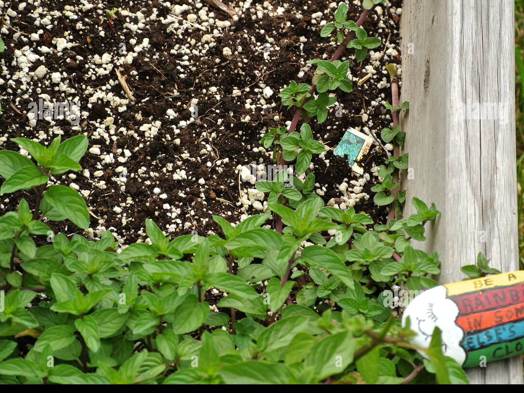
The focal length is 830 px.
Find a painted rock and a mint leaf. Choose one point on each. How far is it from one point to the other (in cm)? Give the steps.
Painted rock: at (487, 315), depth: about 59.5 cm
Mint leaf: at (68, 204), depth: about 62.2 cm
Difference across the image: about 31.7 cm
Depth difference = 62.2 - 59.5 = 2.7 cm
Distance = sqrt(difference across the image^2 + depth difference^2) = sqrt(31.7^2 + 2.7^2) = 31.8 cm
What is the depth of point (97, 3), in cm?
80.3
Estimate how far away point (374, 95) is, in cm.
81.5
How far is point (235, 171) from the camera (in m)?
0.778
